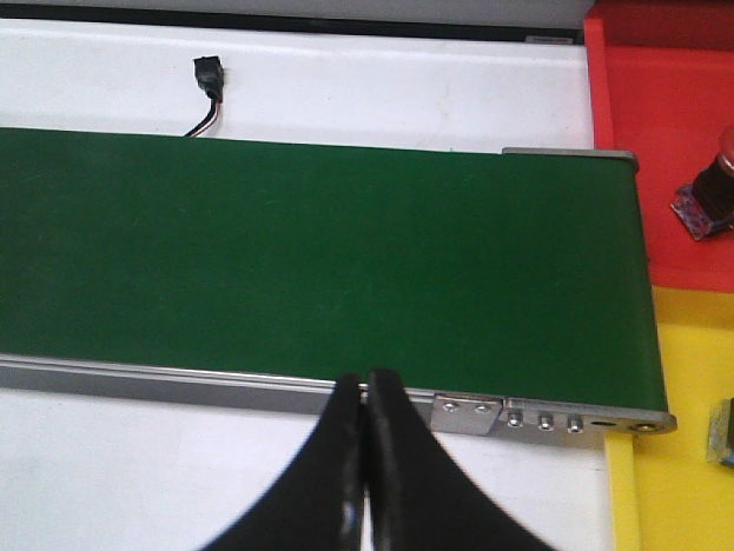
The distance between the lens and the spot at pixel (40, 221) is 13 in.
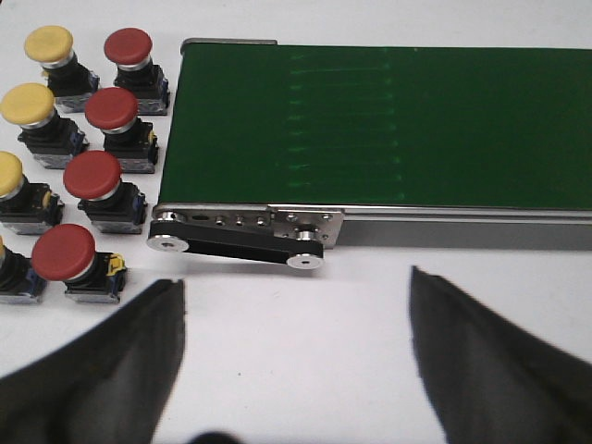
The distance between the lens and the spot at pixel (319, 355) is 13 in.
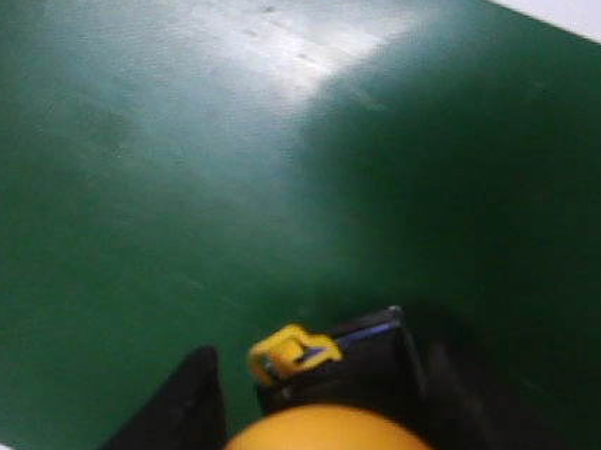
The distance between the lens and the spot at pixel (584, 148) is 6 in.
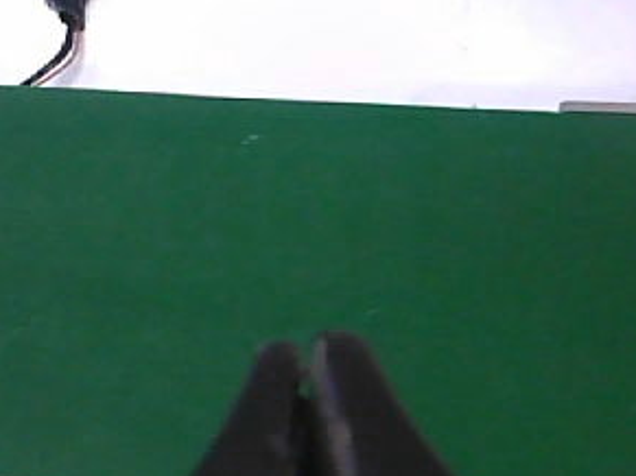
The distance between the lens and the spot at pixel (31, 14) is 20 in.
